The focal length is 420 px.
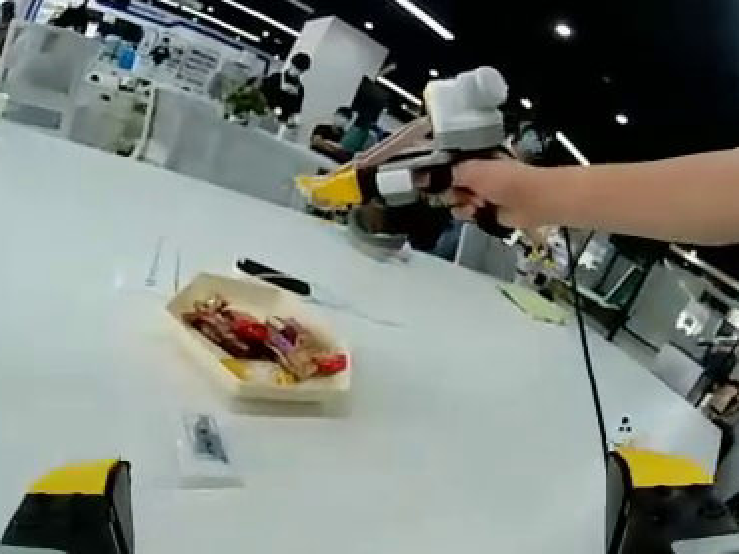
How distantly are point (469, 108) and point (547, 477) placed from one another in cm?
44.0

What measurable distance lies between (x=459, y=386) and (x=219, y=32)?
6856mm

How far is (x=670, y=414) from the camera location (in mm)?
1049

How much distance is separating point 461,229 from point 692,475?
1.636 m

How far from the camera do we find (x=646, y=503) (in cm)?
7.1

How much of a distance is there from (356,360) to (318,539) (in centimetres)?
29.2

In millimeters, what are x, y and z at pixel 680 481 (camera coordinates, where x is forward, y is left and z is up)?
(75, -78, -52)

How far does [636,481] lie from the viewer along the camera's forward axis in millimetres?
81

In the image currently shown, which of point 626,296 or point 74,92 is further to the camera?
point 626,296

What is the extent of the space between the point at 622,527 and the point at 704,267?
21.759 feet

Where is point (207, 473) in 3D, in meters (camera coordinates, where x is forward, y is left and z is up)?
(0.254, 0.111, -0.137)

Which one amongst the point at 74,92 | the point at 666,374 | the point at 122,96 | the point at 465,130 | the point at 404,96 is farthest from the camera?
the point at 404,96

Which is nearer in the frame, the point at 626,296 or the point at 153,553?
the point at 153,553

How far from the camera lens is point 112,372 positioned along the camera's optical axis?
0.297 meters

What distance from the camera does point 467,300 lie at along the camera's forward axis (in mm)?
1139

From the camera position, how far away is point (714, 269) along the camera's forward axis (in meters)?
4.540

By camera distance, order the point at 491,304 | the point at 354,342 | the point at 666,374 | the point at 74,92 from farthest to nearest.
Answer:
the point at 666,374, the point at 74,92, the point at 491,304, the point at 354,342

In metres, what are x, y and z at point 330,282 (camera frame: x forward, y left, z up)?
(0.755, 0.069, -0.011)

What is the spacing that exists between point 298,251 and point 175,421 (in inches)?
22.55

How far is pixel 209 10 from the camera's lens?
5.332 m

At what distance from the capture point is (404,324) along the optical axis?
29.06 inches

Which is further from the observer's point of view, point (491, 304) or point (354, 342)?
point (491, 304)

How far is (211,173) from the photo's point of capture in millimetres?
1069
